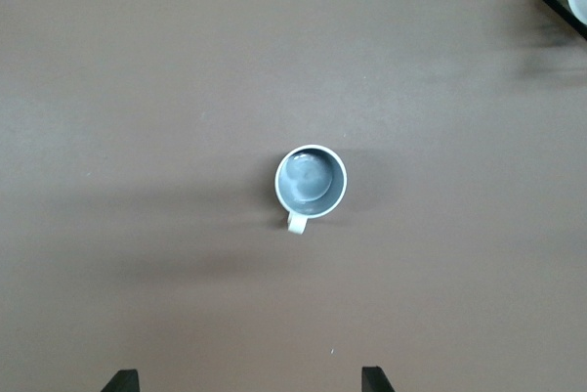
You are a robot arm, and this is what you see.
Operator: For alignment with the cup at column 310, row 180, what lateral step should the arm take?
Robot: Right 61 mm
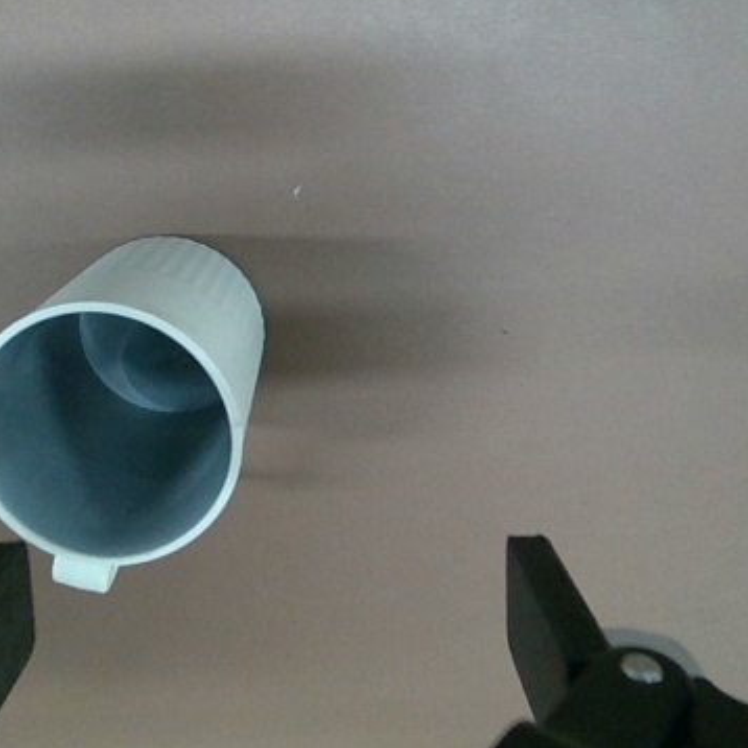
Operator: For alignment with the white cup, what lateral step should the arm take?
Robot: Left 75 mm
